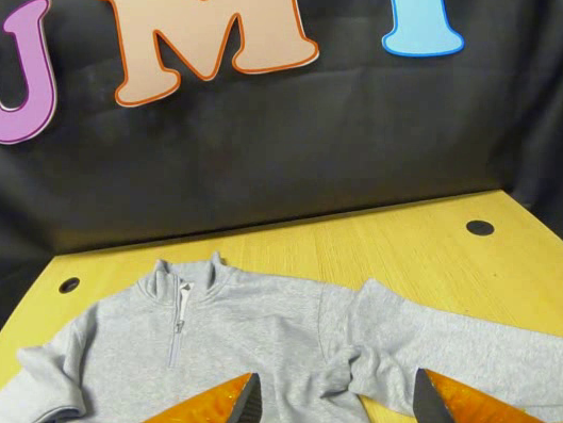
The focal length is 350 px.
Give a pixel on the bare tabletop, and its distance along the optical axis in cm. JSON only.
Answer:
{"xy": [462, 274], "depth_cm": 45.8}

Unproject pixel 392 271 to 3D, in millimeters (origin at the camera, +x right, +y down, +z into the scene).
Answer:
(169, 104, 497)

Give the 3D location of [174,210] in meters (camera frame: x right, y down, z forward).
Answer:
(-0.214, -0.004, 0.657)

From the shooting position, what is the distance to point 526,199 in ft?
2.206

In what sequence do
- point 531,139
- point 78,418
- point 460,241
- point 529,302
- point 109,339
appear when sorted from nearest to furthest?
1. point 78,418
2. point 529,302
3. point 109,339
4. point 460,241
5. point 531,139

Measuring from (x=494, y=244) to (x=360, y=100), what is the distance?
0.373 meters

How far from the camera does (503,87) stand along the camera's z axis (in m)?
0.546

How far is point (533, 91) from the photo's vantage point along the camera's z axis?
554 mm

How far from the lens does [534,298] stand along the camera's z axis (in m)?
0.373

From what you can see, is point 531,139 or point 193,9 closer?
point 193,9

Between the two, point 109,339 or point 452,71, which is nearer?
point 109,339

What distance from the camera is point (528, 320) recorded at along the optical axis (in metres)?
0.345

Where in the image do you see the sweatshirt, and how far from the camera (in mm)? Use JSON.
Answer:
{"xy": [249, 348], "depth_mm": 397}

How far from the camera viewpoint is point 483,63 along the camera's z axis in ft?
1.741

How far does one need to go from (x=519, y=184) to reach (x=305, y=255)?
55.1 cm

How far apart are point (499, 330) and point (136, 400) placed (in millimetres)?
466

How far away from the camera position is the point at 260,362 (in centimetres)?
37.2

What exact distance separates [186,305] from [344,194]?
0.365 meters

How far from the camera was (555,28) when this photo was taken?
491 mm
